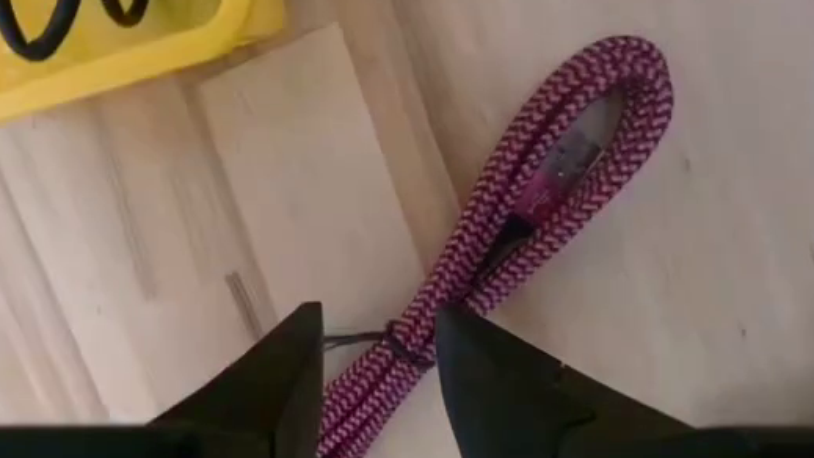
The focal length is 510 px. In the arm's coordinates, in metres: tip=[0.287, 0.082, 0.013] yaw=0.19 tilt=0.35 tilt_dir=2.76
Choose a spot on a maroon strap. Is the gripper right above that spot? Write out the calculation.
Maroon strap: at (620, 65)
Where the gripper would land: (398, 305)
Offset right in the picture ≈ 0.045 m
Offset up in the picture ≈ 0.055 m
Picture right, in the arm's axes = (cos(yaw), sin(yaw)) = (cos(0.19), sin(0.19)) = (0.982, 0.189)
Picture up, in the arm's axes = (-sin(yaw), cos(yaw)) = (-0.189, 0.982)
Move = offset right * picture right + offset up * picture up = 0.045 * (0.982, 0.189) + 0.055 * (-0.189, 0.982) = (0.034, 0.063) m
Target = tip + move = (0.287, 0.082) + (0.034, 0.063) = (0.321, 0.145) m
Length of the move = sqrt(0.034^2 + 0.063^2) = 0.072 m
Lined up (within 0.02 m)? 0.072 >= 0.02, so no
